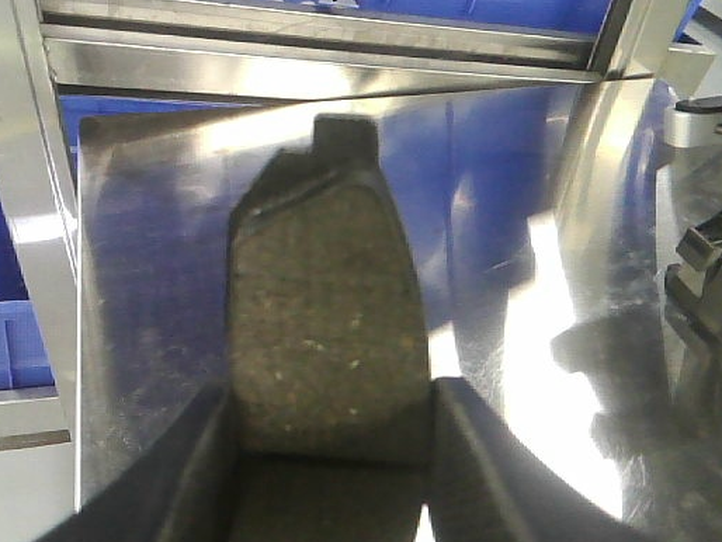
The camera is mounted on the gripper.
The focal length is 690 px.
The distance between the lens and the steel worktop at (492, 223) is 54.1 centimeters.
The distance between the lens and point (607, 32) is 73.9 centimeters.
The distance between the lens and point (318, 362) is 11.0 centimeters.
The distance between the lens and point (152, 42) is 57.4 centimeters.
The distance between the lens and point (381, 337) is 11.0 centimeters.
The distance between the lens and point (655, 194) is 60.2 centimeters.
